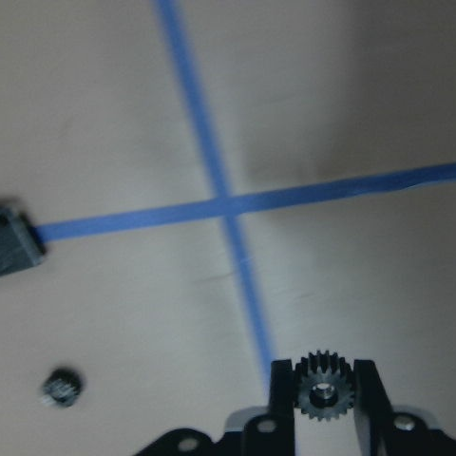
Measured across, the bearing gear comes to 2 centimeters.
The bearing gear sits 14 centimeters from the camera.
